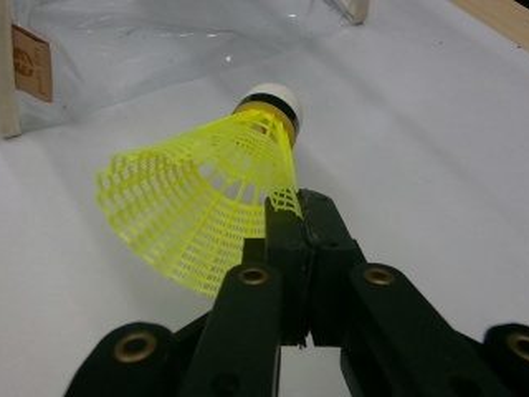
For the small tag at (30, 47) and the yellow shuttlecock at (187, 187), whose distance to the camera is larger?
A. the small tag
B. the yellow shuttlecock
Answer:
A. the small tag
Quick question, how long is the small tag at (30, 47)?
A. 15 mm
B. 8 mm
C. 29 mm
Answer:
C. 29 mm
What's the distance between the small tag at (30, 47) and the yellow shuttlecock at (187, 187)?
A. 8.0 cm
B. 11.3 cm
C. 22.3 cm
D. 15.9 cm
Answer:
B. 11.3 cm
